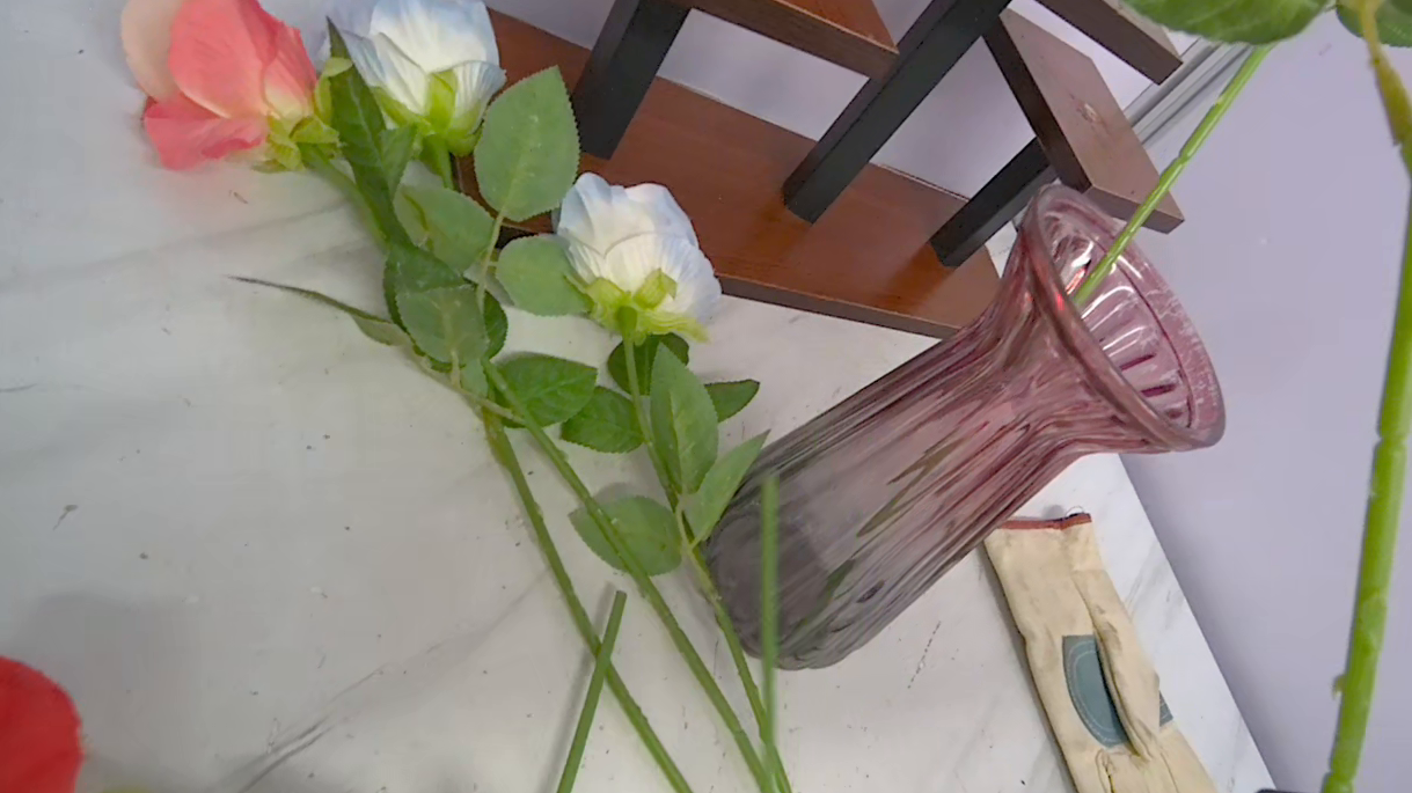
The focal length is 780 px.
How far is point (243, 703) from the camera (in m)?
0.247
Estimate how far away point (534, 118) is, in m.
0.341
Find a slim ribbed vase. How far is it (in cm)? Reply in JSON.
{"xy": [937, 449], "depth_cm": 28.5}
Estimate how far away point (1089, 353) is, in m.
0.229
